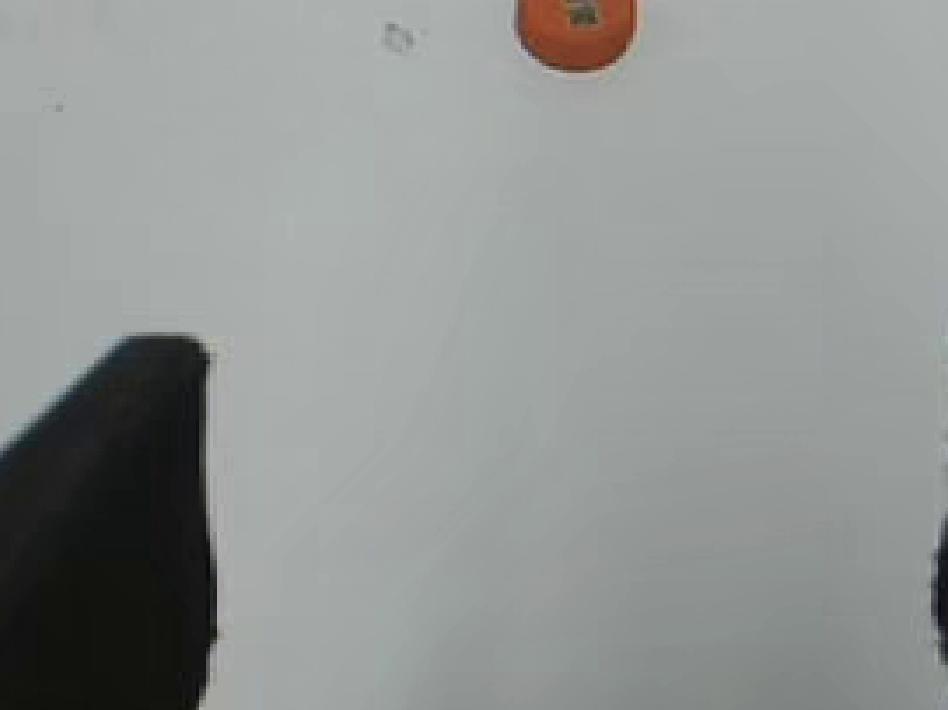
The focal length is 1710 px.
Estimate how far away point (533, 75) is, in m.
0.416
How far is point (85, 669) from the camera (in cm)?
9.1
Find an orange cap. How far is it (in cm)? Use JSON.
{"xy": [578, 1], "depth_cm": 41.4}
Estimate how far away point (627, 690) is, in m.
0.331
